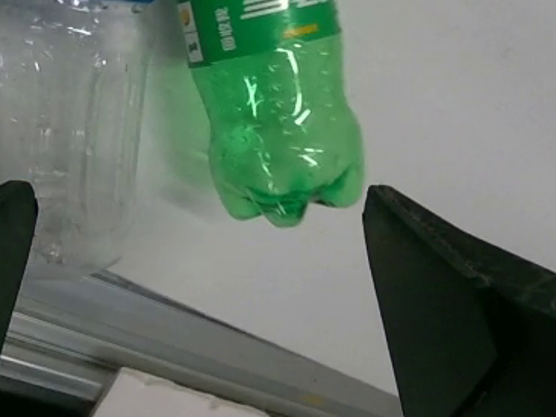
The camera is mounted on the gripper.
Toward the metal rail at column 199, row 329, the green bottle at column 267, row 49 must move in the image in this vertical direction: down.
From the green bottle at column 267, row 49, the jaws are off to the left as seen in the photo.
